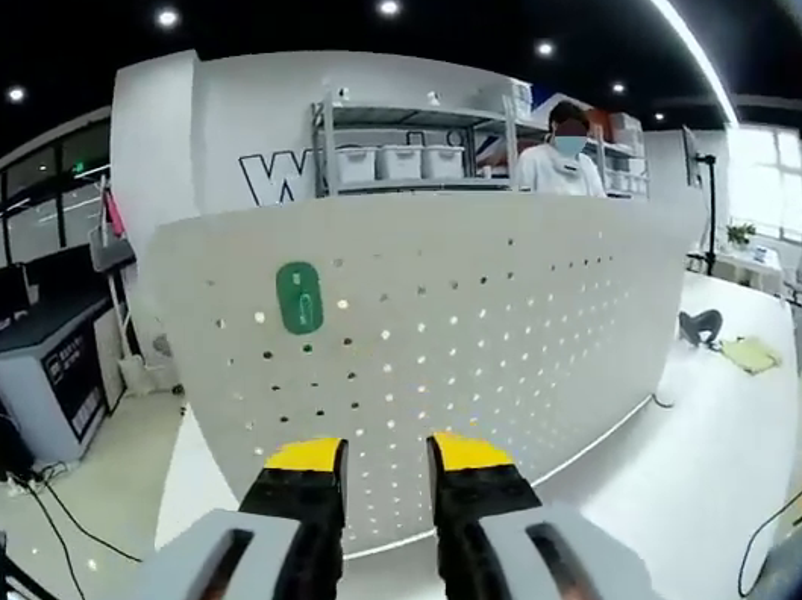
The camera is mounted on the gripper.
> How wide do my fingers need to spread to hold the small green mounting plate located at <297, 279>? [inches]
~1 inch
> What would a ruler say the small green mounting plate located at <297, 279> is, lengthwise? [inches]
~2 inches
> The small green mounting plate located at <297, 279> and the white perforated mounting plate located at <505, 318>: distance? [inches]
~6 inches
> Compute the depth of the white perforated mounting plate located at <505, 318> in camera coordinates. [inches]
~10 inches
